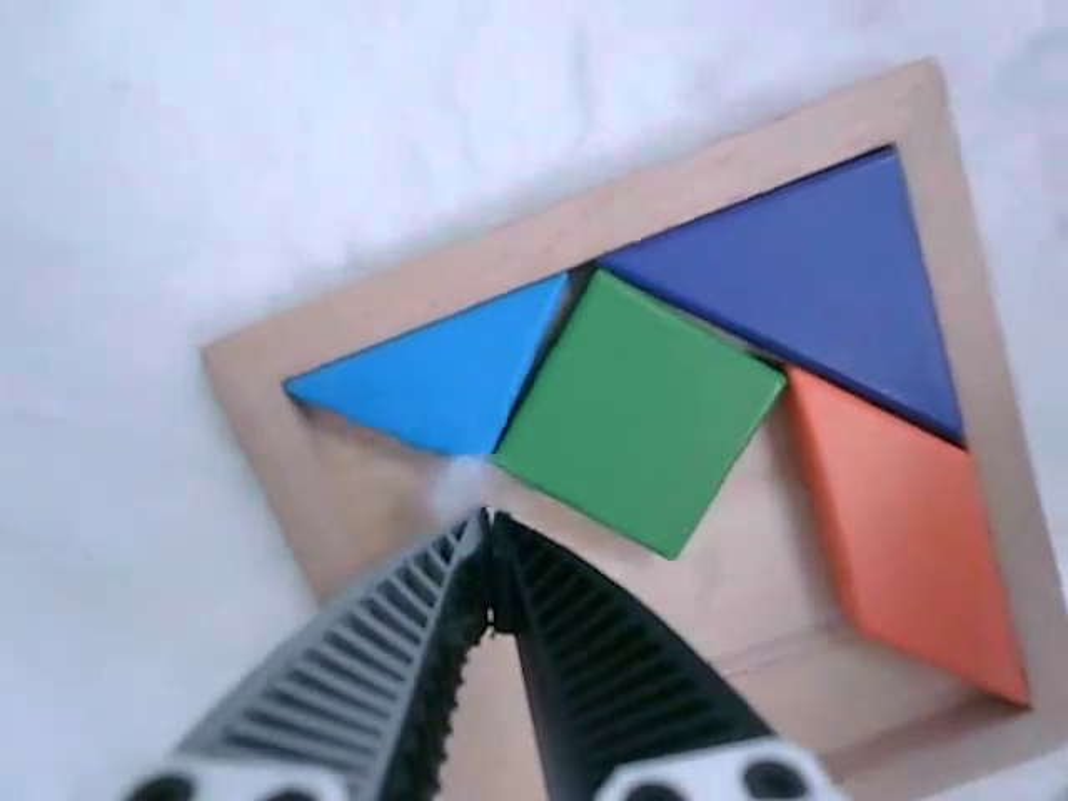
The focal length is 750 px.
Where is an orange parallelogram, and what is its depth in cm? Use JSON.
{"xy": [910, 534], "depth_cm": 12.1}
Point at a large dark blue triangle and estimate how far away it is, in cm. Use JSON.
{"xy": [810, 276], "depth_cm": 11.4}
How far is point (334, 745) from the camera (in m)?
0.080
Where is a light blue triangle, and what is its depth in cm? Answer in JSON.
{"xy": [438, 372], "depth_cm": 11.5}
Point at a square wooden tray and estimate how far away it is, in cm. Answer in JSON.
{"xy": [568, 234], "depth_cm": 11.2}
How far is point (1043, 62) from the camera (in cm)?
11.7
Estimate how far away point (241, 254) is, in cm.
12.0
